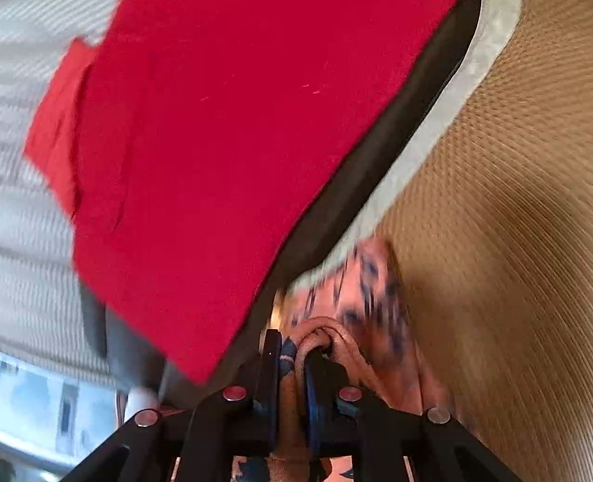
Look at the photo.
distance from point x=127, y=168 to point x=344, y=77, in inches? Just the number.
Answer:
15.2
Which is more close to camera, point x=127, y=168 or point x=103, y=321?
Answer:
point x=127, y=168
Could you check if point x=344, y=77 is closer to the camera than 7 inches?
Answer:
No.
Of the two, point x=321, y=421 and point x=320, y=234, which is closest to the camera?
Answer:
point x=321, y=421
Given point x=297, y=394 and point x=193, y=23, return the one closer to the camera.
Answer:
point x=297, y=394
